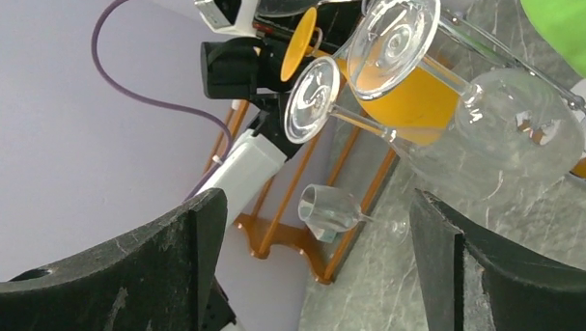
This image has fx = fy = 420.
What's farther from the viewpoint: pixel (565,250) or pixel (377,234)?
Pixel (377,234)

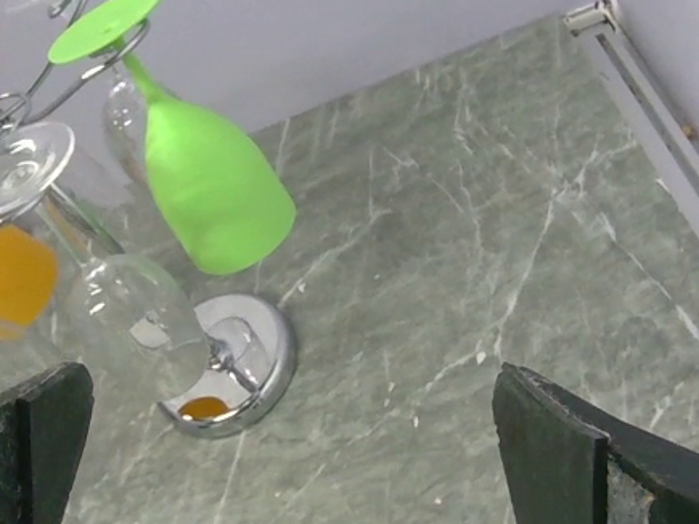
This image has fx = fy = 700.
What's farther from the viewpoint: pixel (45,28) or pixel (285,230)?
Pixel (45,28)

